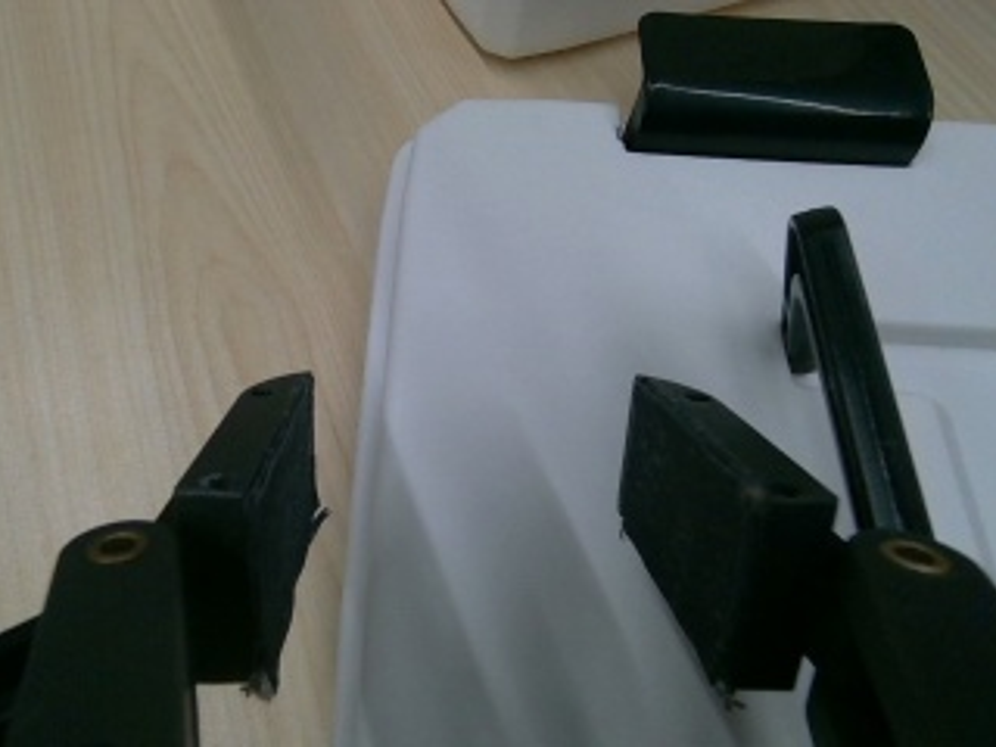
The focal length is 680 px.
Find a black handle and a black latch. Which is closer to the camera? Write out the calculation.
Black handle: at (841, 365), depth ≈ 9.3 cm
Black latch: at (773, 88), depth ≈ 15.4 cm
Compare the depths: 9.3 < 15.4
Closer: black handle
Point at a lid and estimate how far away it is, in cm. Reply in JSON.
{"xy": [493, 468], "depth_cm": 12.8}
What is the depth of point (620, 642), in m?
0.115
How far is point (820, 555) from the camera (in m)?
0.068
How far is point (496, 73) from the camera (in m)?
0.210
